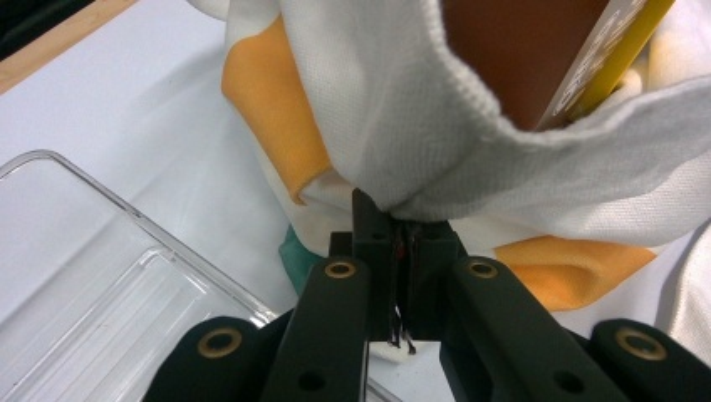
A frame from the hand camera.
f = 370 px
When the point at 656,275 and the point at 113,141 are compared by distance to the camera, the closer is the point at 656,275.
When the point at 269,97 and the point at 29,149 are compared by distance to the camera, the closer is the point at 269,97.
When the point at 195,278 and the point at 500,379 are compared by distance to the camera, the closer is the point at 500,379.
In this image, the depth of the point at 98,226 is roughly 19.5 cm.
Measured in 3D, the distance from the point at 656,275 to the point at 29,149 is 35.1 cm.
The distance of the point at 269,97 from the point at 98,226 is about 12.4 cm.
